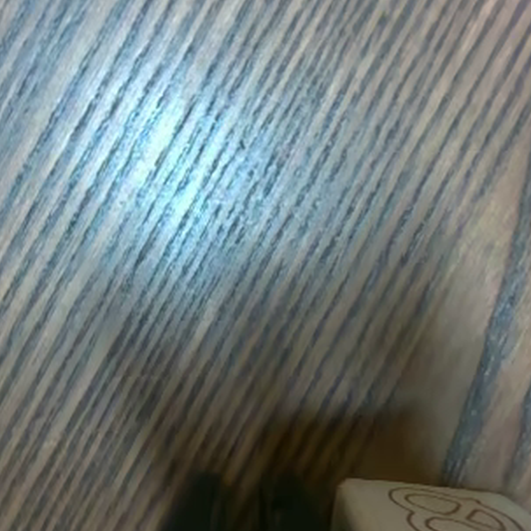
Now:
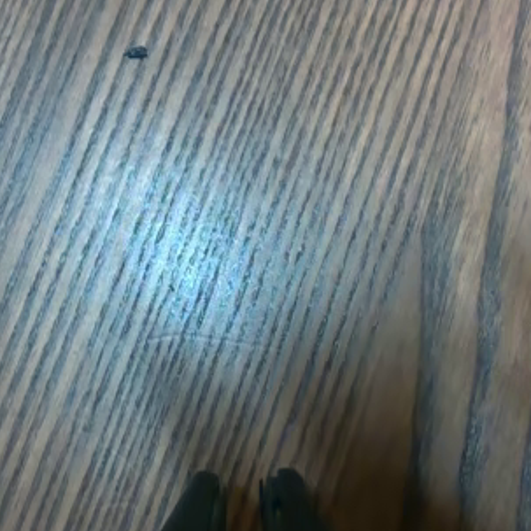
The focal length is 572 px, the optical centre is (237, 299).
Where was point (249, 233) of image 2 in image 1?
[340, 97]
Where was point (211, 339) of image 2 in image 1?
[278, 210]
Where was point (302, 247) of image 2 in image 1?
[397, 123]
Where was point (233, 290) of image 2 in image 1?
[312, 158]
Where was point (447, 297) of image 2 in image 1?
out of view
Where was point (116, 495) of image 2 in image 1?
[148, 365]
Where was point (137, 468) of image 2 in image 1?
[175, 340]
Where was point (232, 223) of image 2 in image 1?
[322, 82]
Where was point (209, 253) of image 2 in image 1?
[291, 112]
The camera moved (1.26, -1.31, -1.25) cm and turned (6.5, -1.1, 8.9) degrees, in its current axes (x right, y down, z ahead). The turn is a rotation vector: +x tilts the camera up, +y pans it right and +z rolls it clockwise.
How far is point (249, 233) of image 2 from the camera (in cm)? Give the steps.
In image 1: (340, 97)
Lens distortion: small
Without the rotation = (340, 97) rotated by (-6.5, 1.1, -8.9) degrees = (321, 153)
Disparity in y = 153 - 233 = -80 px
Pixels from centre = 153 - 299 = -146 px
Depth = (focal length × move down - pixels from centre × move ahead) / disparity = (572 × (-1.31) - (-146) × (-1.25)) / (-80) = (-749.32 - 182.5) / (-80) = -931.82 / (-80) = 11.6 cm
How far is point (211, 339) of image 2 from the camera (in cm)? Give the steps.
In image 1: (278, 210)
Lens distortion: small
Without the rotation = (278, 210) rotated by (-6.5, 1.1, -8.9) degrees = (279, 269)
Disparity in y = 269 - 339 = -70 px
Pixels from centre = 269 - 299 = -30 px
Depth = (focal length × move down - pixels from centre × move ahead) / disparity = (572 × (-1.31) - (-30) × (-1.25)) / (-70) = (-749.32 - 37.5) / (-70) = -786.82 / (-70) = 11.2 cm
